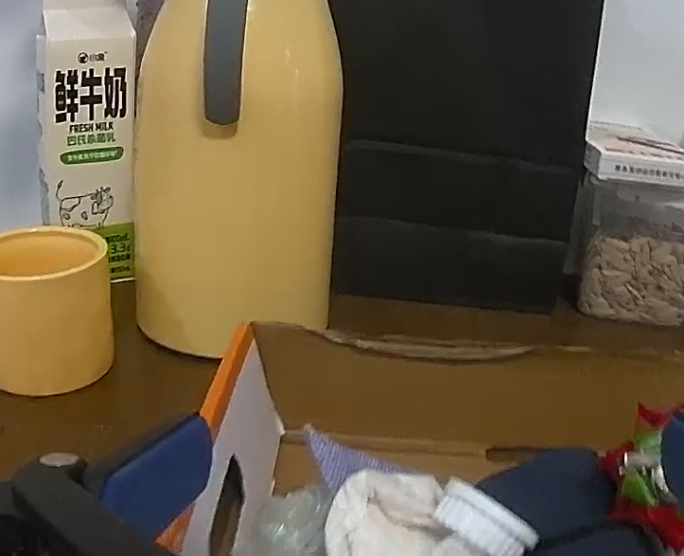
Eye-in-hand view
Input: Is the camera closer to the yellow thermos jug at (239, 178) than to the milk carton at (88, 131)?
(A) No (B) Yes
Output: (B) Yes
Input: Is the camera closer to the open cardboard box at (518, 377) than to the black paper bag at (466, 102)?
(A) Yes (B) No
Output: (A) Yes
Input: Is the camera closer to the yellow mug at (38, 311) than to the seed jar at (641, 254)?
(A) No (B) Yes
Output: (B) Yes
Input: Is the camera closer to the point at (505, 451) than to the white cap at (482, 521)?
(A) No (B) Yes
Output: (A) No
Input: Is the camera closer to the point at (606, 466) than to the point at (137, 161)?
(A) No (B) Yes
Output: (B) Yes
